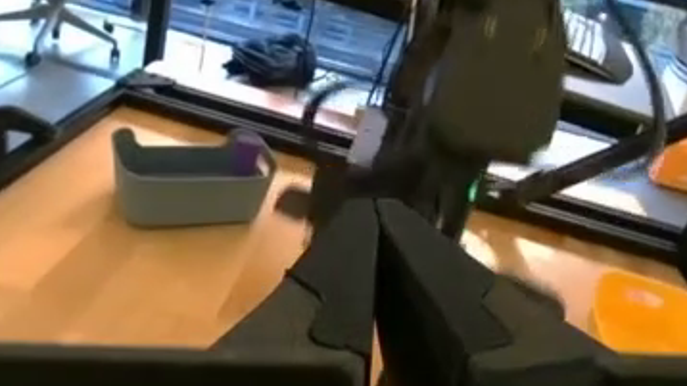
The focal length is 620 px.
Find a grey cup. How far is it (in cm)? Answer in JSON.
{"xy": [189, 183], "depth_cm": 57.0}
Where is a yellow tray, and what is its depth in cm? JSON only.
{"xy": [638, 310], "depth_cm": 57.3}
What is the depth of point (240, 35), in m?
3.626
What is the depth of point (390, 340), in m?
0.087
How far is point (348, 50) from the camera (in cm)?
340.3
